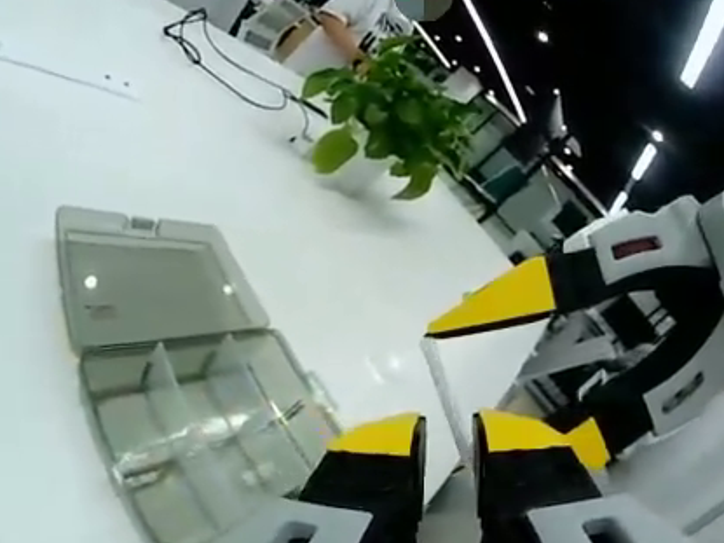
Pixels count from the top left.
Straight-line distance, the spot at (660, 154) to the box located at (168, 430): 5.06 meters.
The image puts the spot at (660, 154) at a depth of 3.25 meters.
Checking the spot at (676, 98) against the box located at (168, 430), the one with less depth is the box located at (168, 430).
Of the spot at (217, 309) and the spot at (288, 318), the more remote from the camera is the spot at (288, 318).
